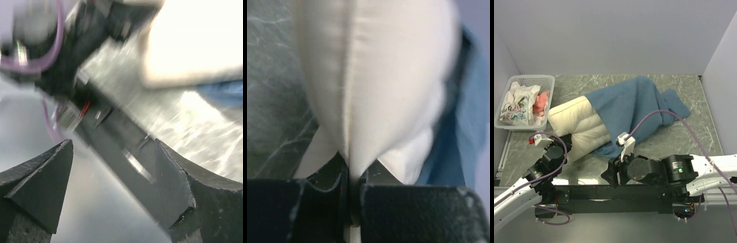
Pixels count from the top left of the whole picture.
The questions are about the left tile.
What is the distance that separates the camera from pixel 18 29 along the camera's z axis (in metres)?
0.259

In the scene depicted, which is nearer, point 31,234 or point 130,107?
point 31,234

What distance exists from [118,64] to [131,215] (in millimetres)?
369

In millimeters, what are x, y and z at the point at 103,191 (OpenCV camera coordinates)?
(-43, 167, 472)

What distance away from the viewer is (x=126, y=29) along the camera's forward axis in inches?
12.67

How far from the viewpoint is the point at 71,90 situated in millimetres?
405

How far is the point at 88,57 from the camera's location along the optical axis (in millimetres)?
334

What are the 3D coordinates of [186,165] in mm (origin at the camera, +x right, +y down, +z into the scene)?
(31, 21, 94)

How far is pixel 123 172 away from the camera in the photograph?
0.455 meters

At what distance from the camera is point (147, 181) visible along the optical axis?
1.406 feet

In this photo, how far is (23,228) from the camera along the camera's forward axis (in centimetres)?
7.5

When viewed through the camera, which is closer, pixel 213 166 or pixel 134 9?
pixel 134 9

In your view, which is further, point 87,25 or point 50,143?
point 50,143

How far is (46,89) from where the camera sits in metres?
0.364

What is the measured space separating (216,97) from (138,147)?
198 mm

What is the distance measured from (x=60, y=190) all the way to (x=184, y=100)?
14.62 inches

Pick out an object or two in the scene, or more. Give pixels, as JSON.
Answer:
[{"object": "pillow", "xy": [206, 45]}]

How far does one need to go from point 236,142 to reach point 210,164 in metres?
0.064
